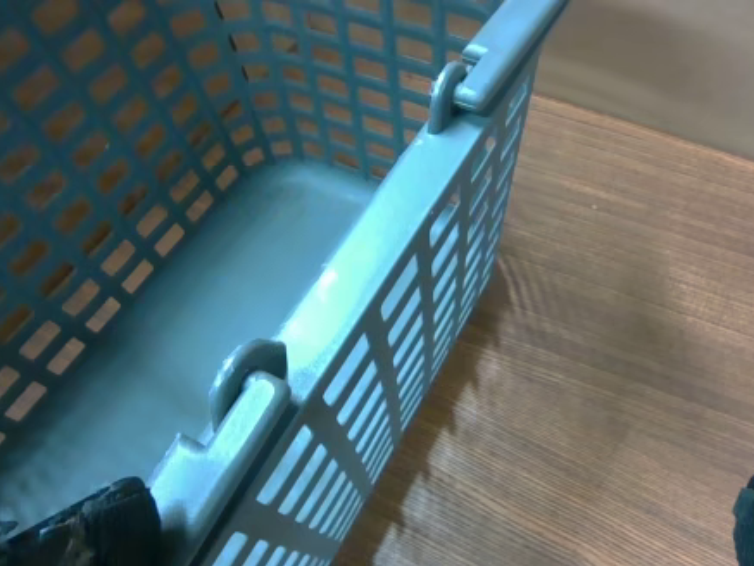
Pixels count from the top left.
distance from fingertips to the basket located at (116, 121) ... 36.8 cm.
